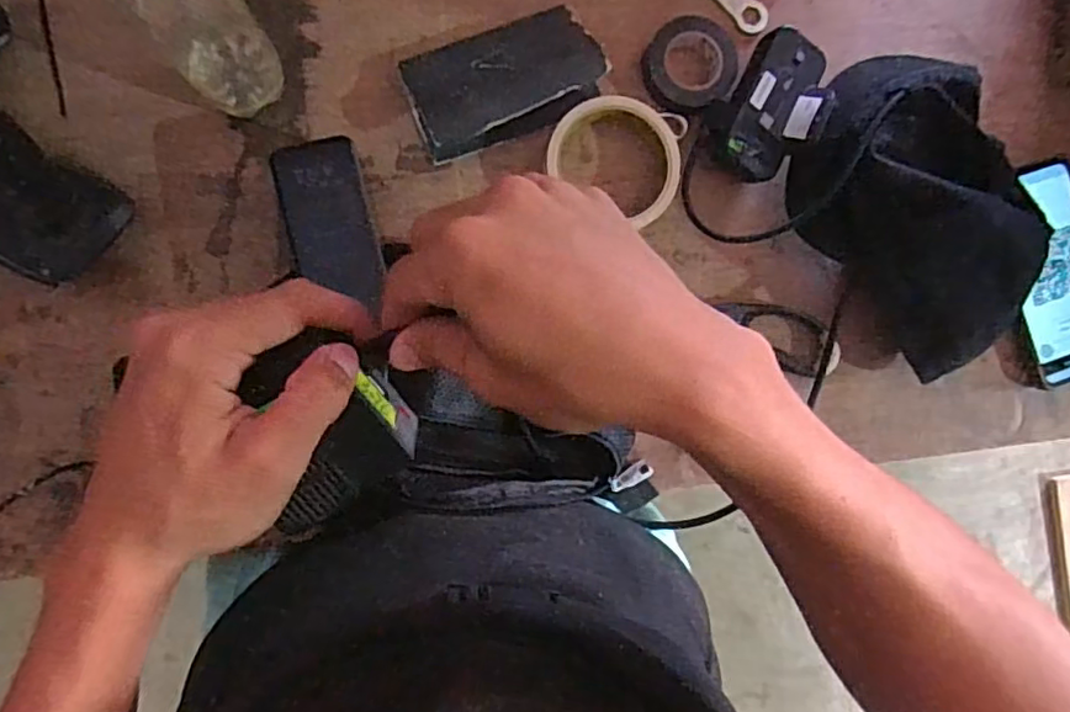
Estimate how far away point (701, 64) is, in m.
0.499
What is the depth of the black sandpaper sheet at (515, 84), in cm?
49.1
